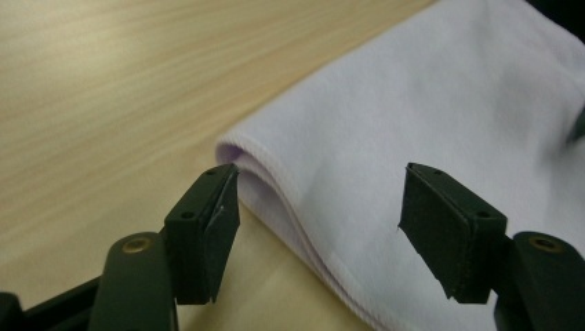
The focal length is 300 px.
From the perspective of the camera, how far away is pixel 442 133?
0.194m

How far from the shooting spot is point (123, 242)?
0.224 ft

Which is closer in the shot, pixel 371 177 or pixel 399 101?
pixel 371 177

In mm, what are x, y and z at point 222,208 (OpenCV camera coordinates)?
(-20, 12, 84)

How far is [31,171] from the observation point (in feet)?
0.409

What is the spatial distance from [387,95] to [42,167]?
18.5 centimetres

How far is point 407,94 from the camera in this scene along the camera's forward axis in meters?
0.200

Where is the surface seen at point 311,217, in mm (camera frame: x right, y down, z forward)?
(8, 23, 134)

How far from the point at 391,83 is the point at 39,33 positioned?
0.208m

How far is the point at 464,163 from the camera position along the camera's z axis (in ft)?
0.610

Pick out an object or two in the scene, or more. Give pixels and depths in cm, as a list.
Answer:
- towel (428, 104): 20.3 cm

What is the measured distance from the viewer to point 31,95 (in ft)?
0.467

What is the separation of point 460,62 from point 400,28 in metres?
0.057

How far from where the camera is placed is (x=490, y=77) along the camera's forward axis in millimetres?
244

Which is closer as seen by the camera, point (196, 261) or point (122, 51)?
point (196, 261)

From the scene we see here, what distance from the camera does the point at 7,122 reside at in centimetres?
13.3

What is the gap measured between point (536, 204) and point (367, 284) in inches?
5.07

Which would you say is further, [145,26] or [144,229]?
[145,26]
